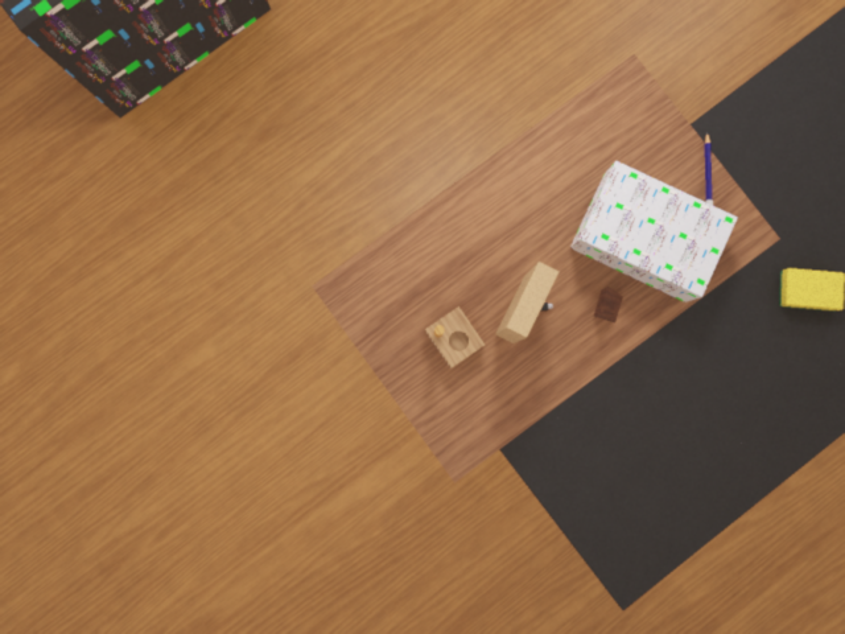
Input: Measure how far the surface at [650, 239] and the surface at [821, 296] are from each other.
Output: 30.7 centimetres
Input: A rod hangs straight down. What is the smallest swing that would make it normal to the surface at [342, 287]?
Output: 0°
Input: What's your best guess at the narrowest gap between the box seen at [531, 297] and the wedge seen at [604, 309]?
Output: 9.6 centimetres
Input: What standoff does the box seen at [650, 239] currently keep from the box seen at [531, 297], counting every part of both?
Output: 8.0 centimetres
